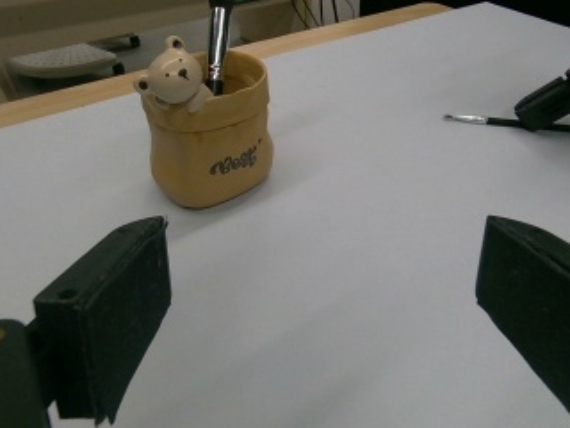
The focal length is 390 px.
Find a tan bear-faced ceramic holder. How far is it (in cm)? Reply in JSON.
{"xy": [211, 156], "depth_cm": 23.4}
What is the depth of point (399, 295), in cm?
21.3
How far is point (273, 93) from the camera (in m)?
0.380
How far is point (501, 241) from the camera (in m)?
0.088
